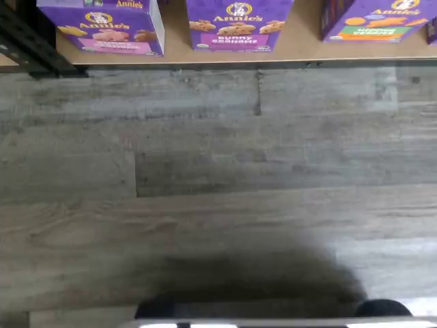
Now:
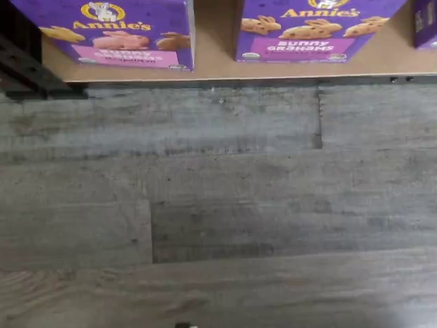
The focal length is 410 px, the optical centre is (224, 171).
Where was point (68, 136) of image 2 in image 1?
[74, 105]
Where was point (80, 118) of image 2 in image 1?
[83, 92]
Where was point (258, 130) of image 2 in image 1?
[213, 101]
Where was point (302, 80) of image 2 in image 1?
[246, 65]
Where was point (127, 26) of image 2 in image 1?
[114, 26]
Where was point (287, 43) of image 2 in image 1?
[224, 37]
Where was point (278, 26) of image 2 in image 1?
[214, 27]
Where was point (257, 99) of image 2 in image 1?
[213, 79]
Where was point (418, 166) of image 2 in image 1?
[330, 128]
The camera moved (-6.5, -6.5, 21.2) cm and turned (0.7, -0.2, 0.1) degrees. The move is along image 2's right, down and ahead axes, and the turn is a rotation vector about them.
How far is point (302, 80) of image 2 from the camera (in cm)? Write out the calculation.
In image 1: (246, 65)
Lens distortion: small
With the camera's turn undone = (246, 65) rotated by (-0.7, 0.2, -0.1) degrees = (247, 70)
Shift in x = 247 − 302 = -55 px
Pixels from centre = 247 − 224 = 23 px
Depth = (focal length × move right − pixels from centre × move ahead) / shift = (410 × (-6.5) − 23 × 21.2) / (-55) = (-2665 − 487.6) / (-55) = -3152.6 / (-55) = 57.3 cm
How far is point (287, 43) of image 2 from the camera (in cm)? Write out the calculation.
In image 1: (224, 37)
Lens distortion: small
With the camera's turn undone = (224, 37) rotated by (-0.7, 0.2, -0.1) degrees = (225, 43)
Shift in x = 225 − 287 = -62 px
Pixels from centre = 225 − 224 = 1 px
Depth = (focal length × move right − pixels from centre × move ahead) / shift = (410 × (-6.5) − 1 × 21.2) / (-62) = (-2665 − 21.2) / (-62) = -2686.2 / (-62) = 43.3 cm
